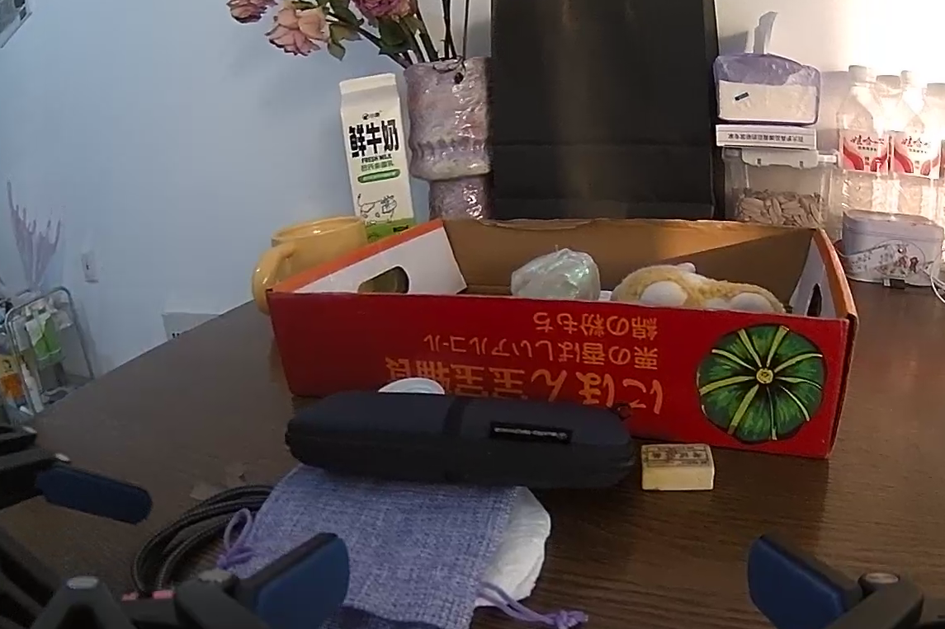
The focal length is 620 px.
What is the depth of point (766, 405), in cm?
27.0
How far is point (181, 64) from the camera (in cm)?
93.9
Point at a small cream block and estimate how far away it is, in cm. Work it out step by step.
Location: (678, 466)
Opposite edges: (641, 468), (714, 466)
Apparent size = √((714 - 641)² + (468 - 466)²) = 73 px
Real size ≈ 3.2 cm
Distance from the camera = focal length · real size / apparent size = 620 · 3.2 / 73 = 27.2 cm
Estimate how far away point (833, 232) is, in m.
0.588
